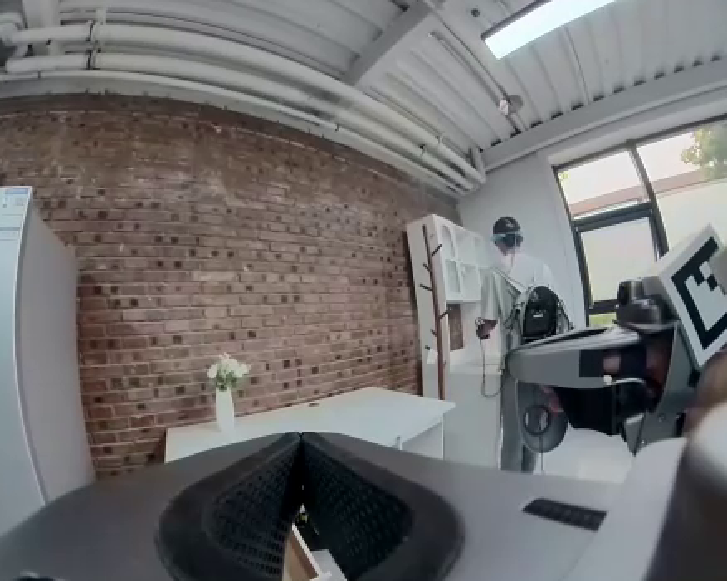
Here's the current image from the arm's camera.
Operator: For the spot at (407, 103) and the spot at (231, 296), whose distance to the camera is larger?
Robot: the spot at (407, 103)
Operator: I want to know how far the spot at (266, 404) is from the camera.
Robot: ~1.130 m
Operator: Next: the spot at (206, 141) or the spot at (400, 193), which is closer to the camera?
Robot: the spot at (206, 141)
